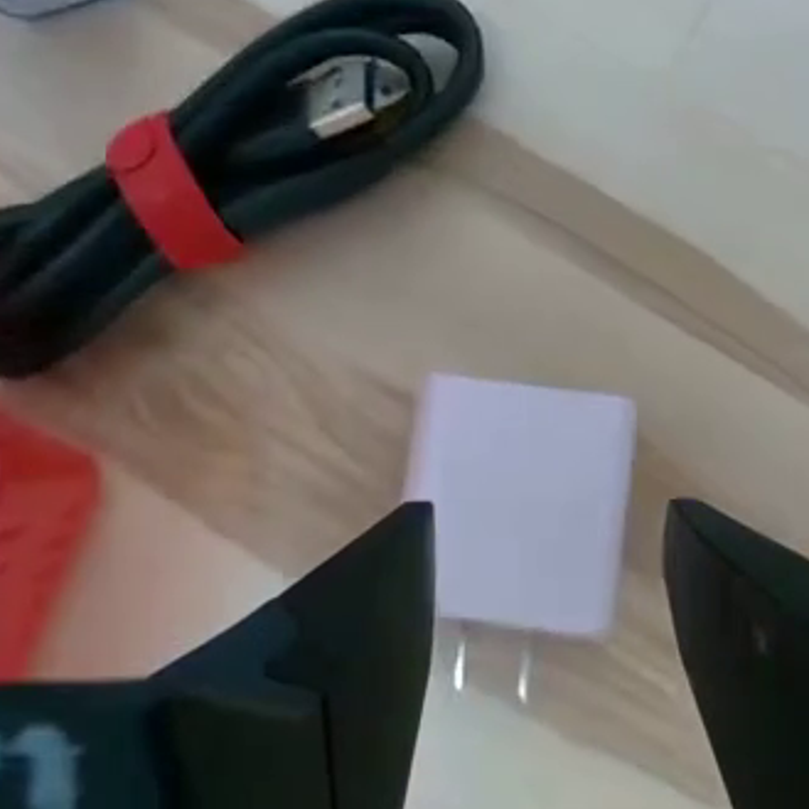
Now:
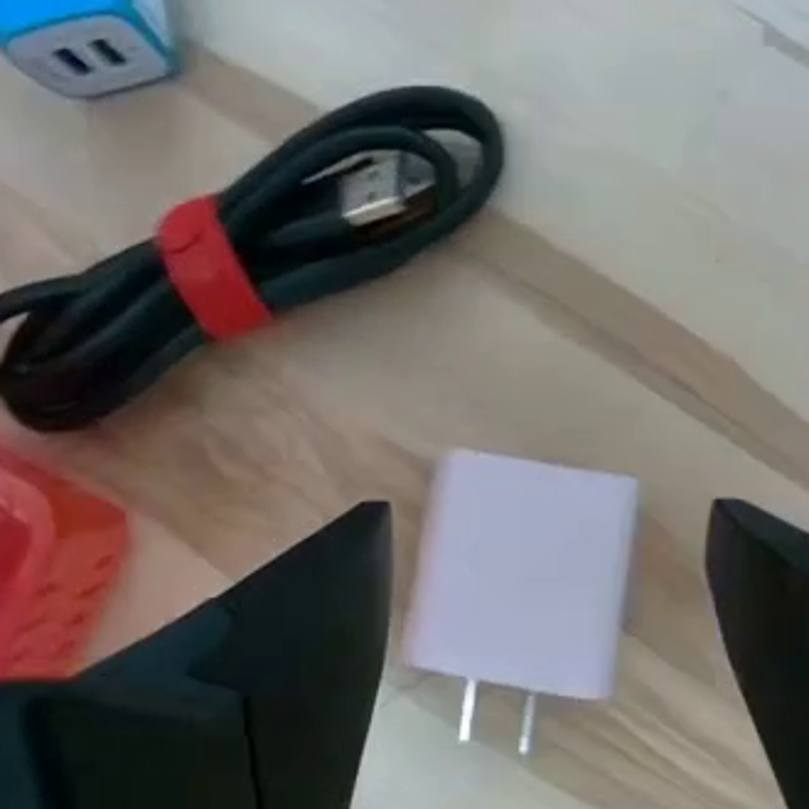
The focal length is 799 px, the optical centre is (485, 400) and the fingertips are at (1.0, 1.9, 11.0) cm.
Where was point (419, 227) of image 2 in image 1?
[391, 138]
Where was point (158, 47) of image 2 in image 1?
out of view
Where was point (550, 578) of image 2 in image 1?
[541, 508]
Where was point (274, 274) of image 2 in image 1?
[236, 194]
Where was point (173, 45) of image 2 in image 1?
out of view
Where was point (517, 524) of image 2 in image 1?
[504, 452]
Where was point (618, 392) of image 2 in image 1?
[609, 309]
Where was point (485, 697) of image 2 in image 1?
[478, 639]
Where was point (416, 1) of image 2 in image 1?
out of view
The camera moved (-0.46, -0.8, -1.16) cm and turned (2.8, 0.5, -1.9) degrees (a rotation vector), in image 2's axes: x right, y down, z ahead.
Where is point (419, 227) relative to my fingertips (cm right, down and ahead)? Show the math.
Same point in image 1: (391, 138)
Lens distortion: small
Corrected for the turn = (391, 138) rotated by (-2.8, -0.5, 1.9) degrees = (393, 177)
Disparity in y = 177 − 227 = -50 px
Pixels from centre = 177 − 400 = -223 px
Depth = (focal length × move down − pixels from centre × move ahead) ÷ disparity = (799 × (-0.8) − (-223) × (-1.16)) ÷ (-50) = (-639.2 − 258.68) ÷ (-50) = -897.88 ÷ (-50) = 18.0 cm
Right of the camera = (x − centre x) × depth ÷ focal length = (419 − 485) × 18.0 ÷ 799 = -1.5 cm
Down from the camera = (y − centre y) × depth ÷ focal length = (227 − 400) × 18.0 ÷ 799 = -3.9 cm
Offset = (right, down, depth) − fingertips = (-1.5, -3.9, 18.0) − (1.0, 1.9, 11.0) = (-2.5, -5.8, 7.0) cm
If I closed now, would that point be between the fingertips? no
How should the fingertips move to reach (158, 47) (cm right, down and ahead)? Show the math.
Same point in image 1: out of view, so can't triangulate
Depth ≈ 19.1 cm
Right of the camera = (x − centre x) × depth ÷ focal length = (158 − 485) × 19.1 ÷ 799 = -7.8 cm
Down from the camera = (y − centre y) × depth ÷ focal length = (47 − 400) × 19.1 ÷ 799 = -8.4 cm
Offset = (right, down, depth) − fingertips = (-7.8, -8.4, 19.1) − (1.0, 1.9, 11.0) = (-8.8, -10.3, 8.1) cm
If I closed now, would that point be between the fingertips? no
